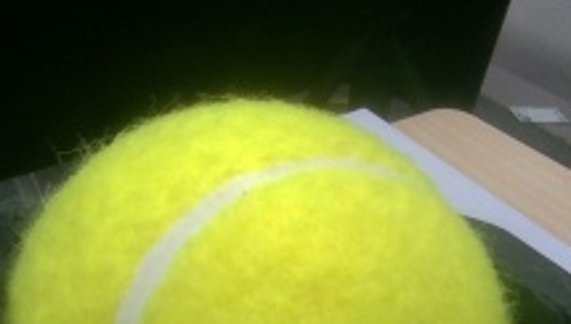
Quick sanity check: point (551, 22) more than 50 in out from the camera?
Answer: yes
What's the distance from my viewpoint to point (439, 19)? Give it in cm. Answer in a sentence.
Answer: From where the picture was taken, point (439, 19) is about 135 cm away.
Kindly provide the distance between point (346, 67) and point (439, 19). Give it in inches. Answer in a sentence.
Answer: A string stretched from point (346, 67) to point (439, 19) would measure 9 in.
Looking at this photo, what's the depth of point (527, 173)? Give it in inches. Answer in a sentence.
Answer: The camera sees point (527, 173) at a depth of 18 in.
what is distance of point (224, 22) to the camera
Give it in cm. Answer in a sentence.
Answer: From the viewpoint of this photo, point (224, 22) is 116 cm away.
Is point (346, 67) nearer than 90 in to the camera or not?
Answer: yes
